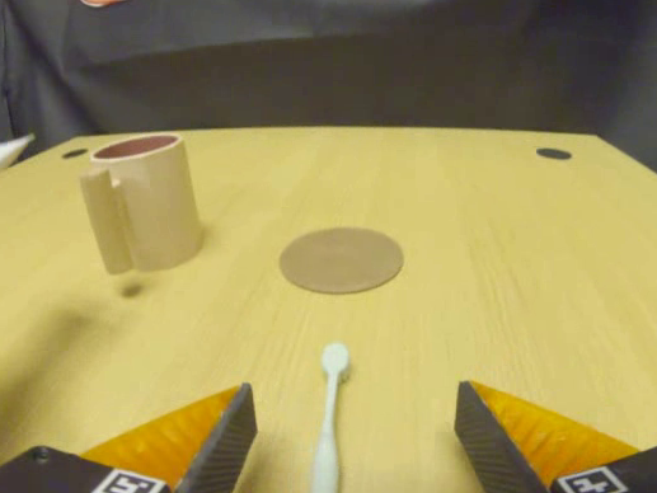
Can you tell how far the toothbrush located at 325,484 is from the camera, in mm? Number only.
135
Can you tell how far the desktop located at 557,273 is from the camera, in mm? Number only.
253
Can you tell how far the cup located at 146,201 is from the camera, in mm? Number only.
267
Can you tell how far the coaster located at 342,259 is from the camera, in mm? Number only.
293
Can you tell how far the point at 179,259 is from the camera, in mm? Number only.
301
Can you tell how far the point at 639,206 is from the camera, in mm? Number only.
334
